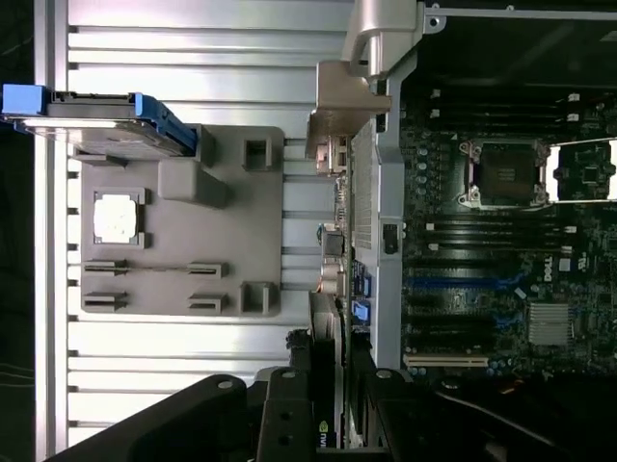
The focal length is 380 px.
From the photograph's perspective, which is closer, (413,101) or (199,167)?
(199,167)

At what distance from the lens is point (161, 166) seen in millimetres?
272

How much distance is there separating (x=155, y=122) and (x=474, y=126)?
12.34 inches

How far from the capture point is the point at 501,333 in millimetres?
405

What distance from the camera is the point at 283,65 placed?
0.412 m

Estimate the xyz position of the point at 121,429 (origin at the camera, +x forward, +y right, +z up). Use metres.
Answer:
(0.080, -0.039, -0.041)

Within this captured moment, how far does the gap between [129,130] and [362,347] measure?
0.776 feet

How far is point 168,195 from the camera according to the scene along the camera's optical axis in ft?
0.896

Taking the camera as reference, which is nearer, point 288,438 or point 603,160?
point 288,438

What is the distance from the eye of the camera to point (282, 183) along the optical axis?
0.415 metres

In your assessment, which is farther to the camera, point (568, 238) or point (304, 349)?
point (568, 238)

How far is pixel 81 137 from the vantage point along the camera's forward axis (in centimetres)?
30.1

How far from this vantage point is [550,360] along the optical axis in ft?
1.332

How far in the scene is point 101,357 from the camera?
1.378 feet

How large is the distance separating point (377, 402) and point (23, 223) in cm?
144.3

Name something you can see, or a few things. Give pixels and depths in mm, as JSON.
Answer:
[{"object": "gpu", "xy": [333, 318], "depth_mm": 144}, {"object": "motherboard", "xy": [482, 279], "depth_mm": 402}]

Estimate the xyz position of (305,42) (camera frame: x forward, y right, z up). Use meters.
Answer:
(0.411, -0.003, 0.210)

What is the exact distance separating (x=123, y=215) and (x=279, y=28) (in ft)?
0.858
